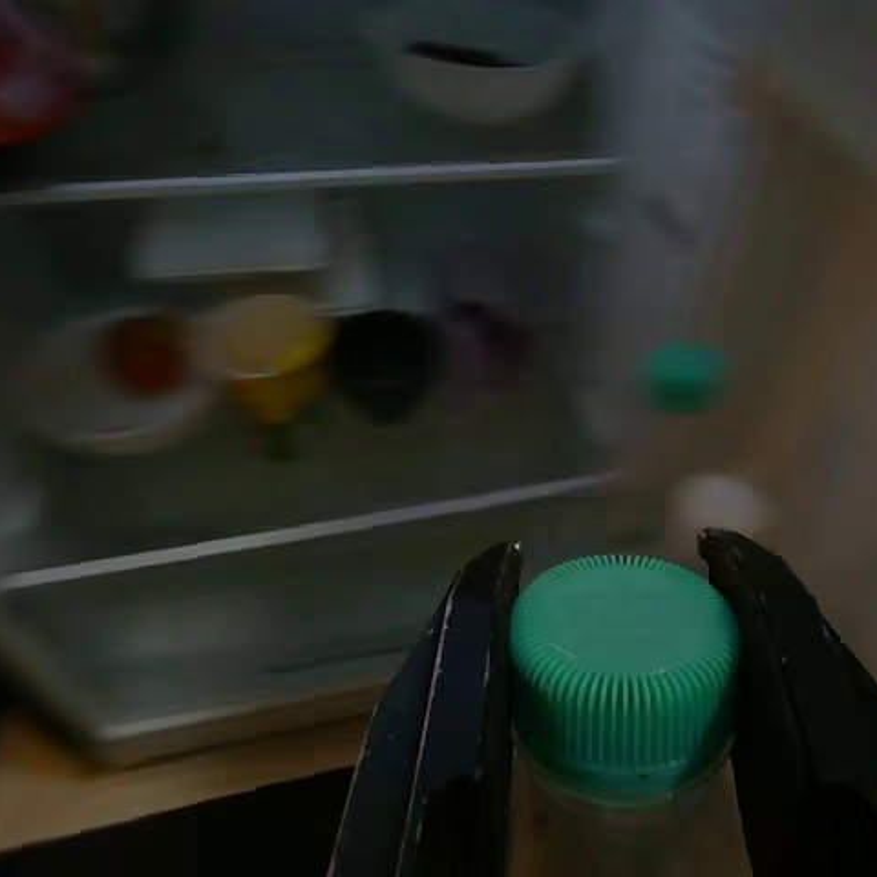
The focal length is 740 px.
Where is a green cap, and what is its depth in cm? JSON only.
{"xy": [623, 640], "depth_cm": 8.3}
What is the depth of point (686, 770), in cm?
8.0
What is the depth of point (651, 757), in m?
0.078
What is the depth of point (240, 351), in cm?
52.3
